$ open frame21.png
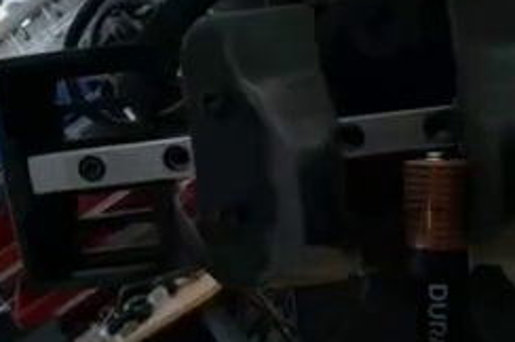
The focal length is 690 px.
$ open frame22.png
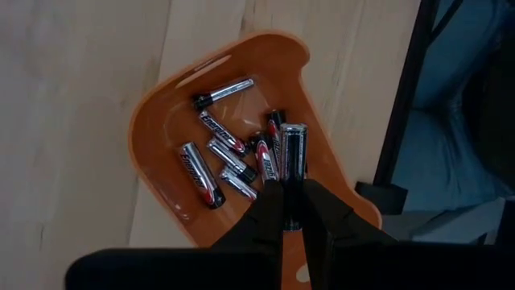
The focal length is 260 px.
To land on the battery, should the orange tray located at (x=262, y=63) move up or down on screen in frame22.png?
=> down
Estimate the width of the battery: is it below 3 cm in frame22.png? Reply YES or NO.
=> YES.
